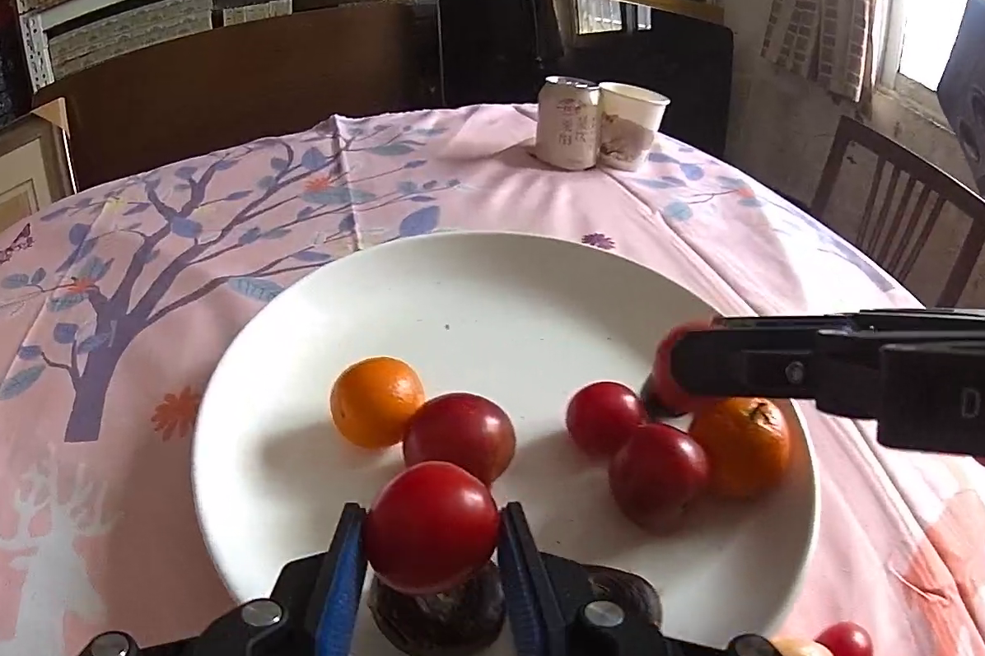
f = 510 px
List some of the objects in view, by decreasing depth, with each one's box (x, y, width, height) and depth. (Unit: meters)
drink can: [535, 76, 65, 94], 0.428 m
white paper cup: [598, 82, 72, 88], 0.421 m

